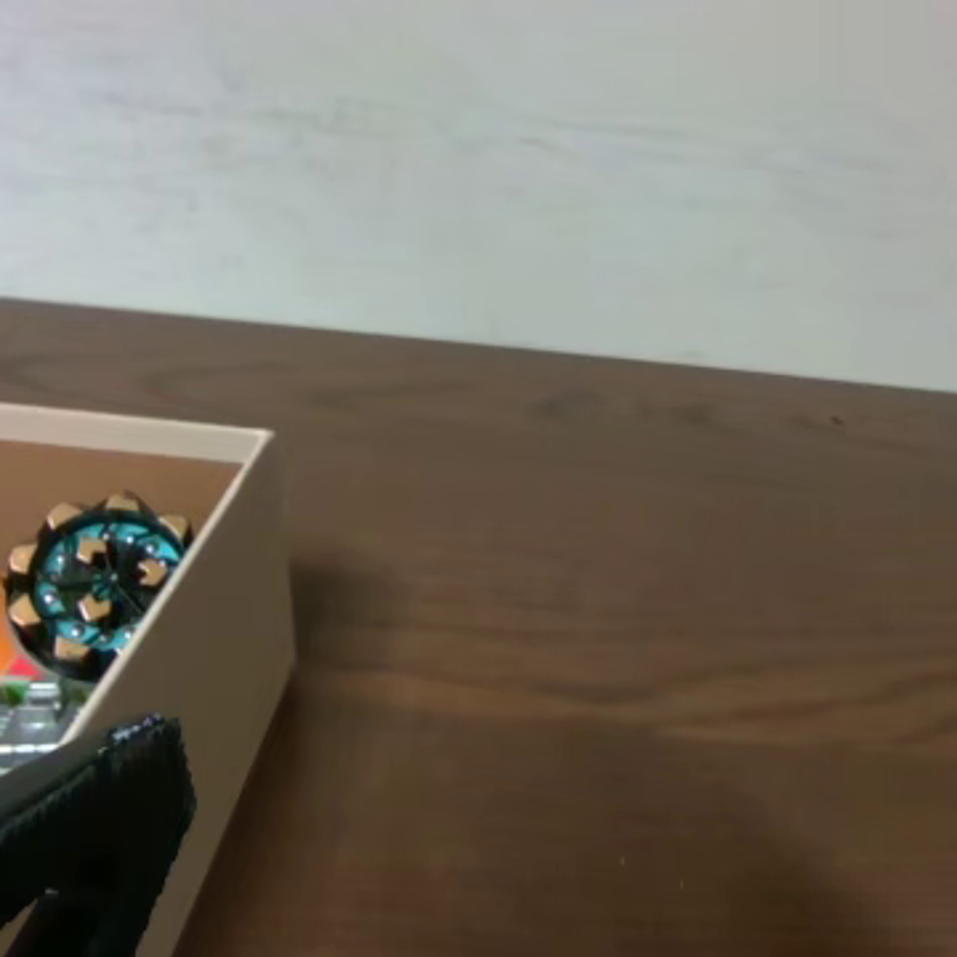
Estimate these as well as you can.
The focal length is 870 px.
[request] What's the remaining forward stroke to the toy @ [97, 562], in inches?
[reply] 4.8 inches
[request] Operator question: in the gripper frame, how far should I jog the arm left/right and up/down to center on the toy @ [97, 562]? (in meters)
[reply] Left by 0.128 meters and down by 0.043 meters
